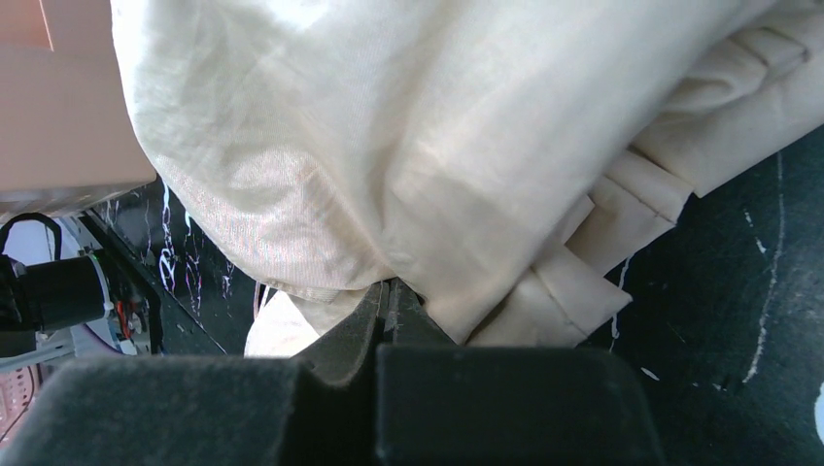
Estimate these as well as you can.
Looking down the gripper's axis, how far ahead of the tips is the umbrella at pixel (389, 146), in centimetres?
1.0
